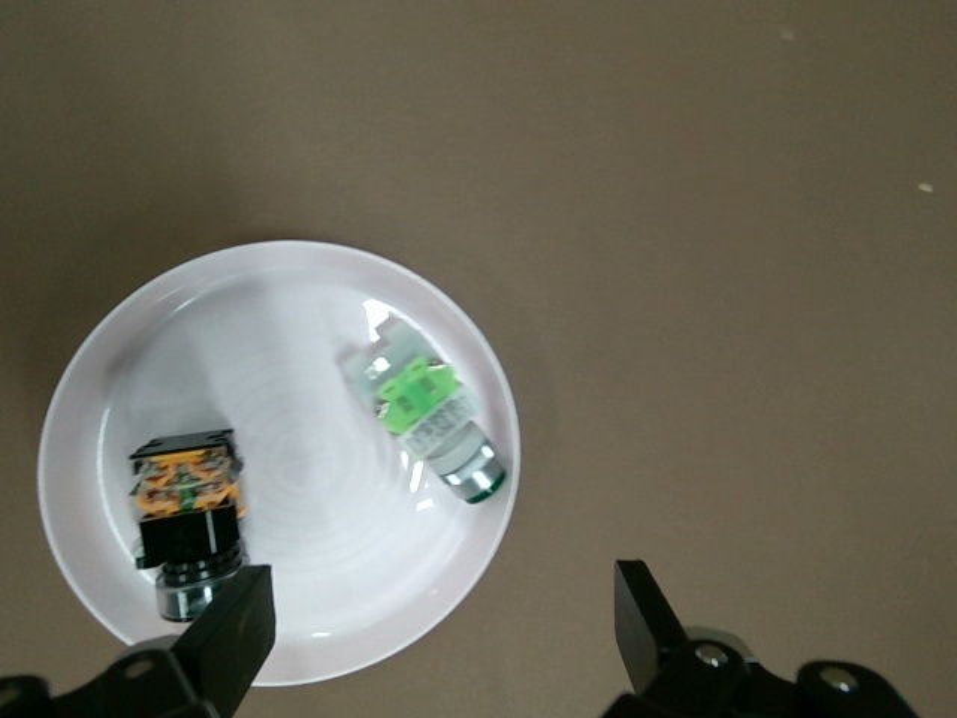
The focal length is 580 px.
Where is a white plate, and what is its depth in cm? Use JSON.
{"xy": [234, 340], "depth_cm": 23.4}
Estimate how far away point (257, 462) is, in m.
0.243
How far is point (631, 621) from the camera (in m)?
0.131
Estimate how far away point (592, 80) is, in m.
0.267
